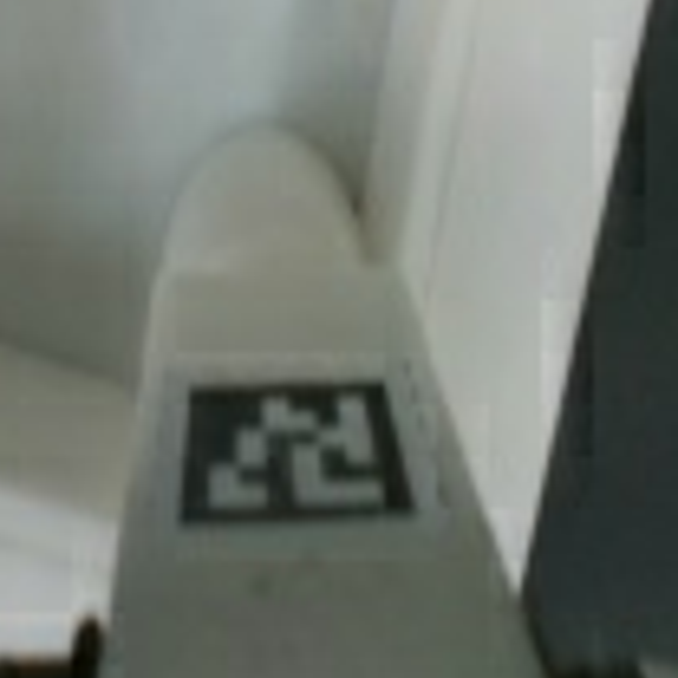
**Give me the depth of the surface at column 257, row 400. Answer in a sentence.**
It's roughly 92 mm from the lens.

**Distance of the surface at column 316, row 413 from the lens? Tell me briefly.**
91 mm from the camera.

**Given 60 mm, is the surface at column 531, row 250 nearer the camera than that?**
No

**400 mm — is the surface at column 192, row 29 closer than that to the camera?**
Yes

